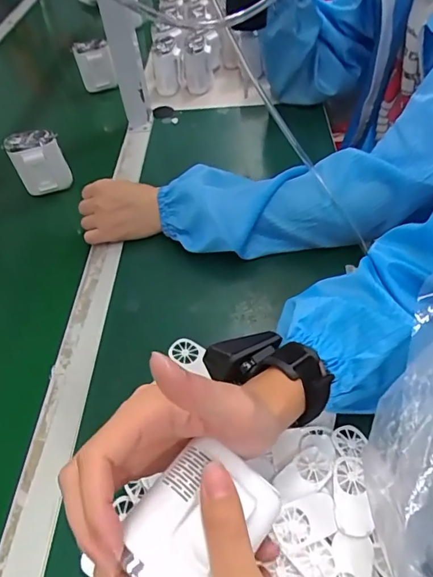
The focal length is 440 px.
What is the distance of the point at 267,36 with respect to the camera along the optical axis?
0.648m

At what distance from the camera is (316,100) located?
757 mm

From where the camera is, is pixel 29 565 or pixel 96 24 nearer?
pixel 29 565

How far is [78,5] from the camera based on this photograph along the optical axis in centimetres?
148.5

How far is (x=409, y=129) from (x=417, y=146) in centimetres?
2.1

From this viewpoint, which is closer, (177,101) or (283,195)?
(283,195)

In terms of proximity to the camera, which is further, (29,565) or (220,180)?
(220,180)

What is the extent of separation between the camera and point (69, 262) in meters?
0.708

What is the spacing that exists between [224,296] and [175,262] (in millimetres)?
80

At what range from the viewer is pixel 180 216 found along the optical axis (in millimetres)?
533

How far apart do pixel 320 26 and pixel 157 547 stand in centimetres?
71.4

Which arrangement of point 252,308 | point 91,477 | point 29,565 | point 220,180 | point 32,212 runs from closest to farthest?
point 91,477 < point 29,565 < point 252,308 < point 220,180 < point 32,212

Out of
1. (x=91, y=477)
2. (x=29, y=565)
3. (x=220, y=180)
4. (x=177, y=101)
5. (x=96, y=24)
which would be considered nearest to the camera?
(x=91, y=477)

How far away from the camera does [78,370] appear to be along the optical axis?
0.445 meters

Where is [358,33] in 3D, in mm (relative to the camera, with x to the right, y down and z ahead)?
(223, -401, 697)

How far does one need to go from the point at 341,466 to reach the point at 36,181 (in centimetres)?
55.3

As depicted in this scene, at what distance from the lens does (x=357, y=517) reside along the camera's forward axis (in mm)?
324

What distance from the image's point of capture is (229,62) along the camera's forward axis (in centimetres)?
89.1

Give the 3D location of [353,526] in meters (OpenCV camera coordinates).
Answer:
(0.098, 0.172, 0.319)

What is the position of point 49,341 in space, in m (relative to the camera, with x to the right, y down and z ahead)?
(-0.285, 0.091, 0.755)

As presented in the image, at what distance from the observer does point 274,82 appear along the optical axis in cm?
73.2

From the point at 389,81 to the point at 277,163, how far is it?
248mm

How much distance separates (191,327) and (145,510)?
0.246 meters
